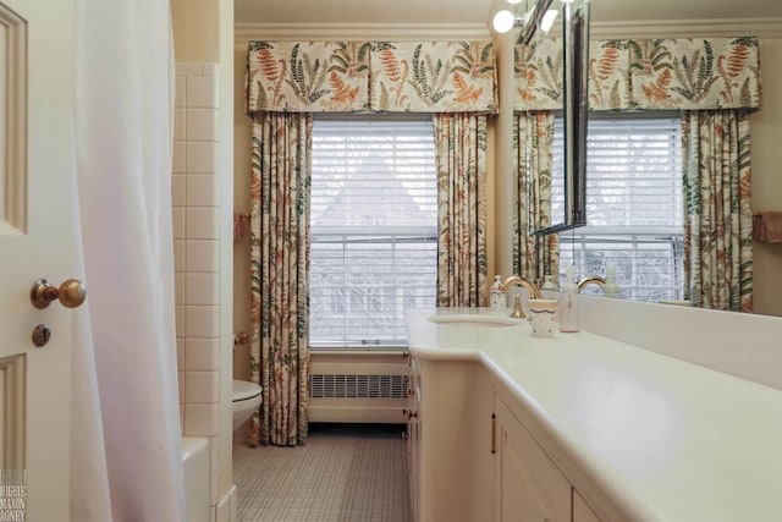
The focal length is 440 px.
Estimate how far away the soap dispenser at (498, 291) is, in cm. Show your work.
Edge pixels: (498, 275), (498, 311)
Actual size ≈ 19.4 cm
Size in pixels = 311 - 275 = 36 px
Distance = focal length × actual size / size in pixels = 440 × 19.4 / 36 = 237.1 cm
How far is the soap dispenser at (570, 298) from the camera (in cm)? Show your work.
Edge pixels: (569, 264), (569, 332)
Actual size ≈ 24.1 cm
Size in pixels = 332 - 264 = 68 px
Distance = focal length × actual size / size in pixels = 440 × 24.1 / 68 = 155.9 cm
